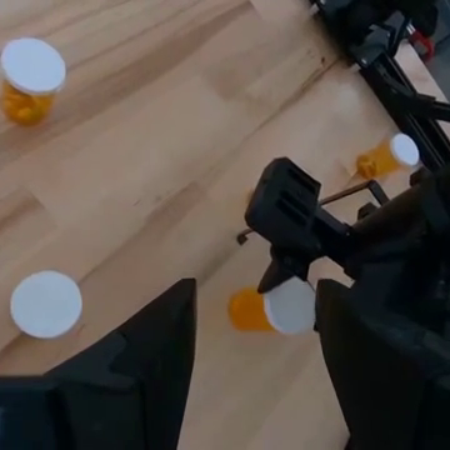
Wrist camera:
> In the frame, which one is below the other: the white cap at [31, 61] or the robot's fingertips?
the robot's fingertips
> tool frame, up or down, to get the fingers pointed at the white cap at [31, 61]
up
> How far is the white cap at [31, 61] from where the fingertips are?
roughly 29.4cm
